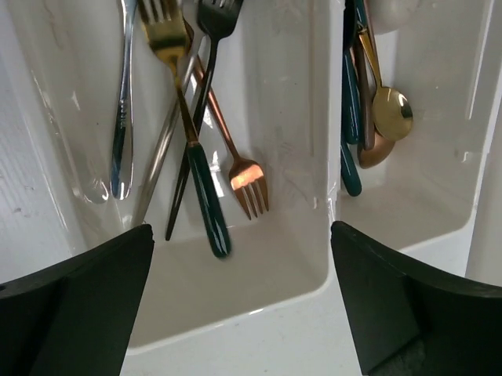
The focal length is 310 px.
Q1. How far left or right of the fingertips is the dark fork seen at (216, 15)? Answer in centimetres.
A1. Left: 1.7 centimetres.

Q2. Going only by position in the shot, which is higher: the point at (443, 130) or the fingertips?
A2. The point at (443, 130).

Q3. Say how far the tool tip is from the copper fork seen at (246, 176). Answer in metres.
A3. 0.098 metres.

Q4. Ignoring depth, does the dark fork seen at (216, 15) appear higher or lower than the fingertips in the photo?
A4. Higher.

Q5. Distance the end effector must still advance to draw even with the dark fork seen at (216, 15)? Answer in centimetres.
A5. 13.2 centimetres.

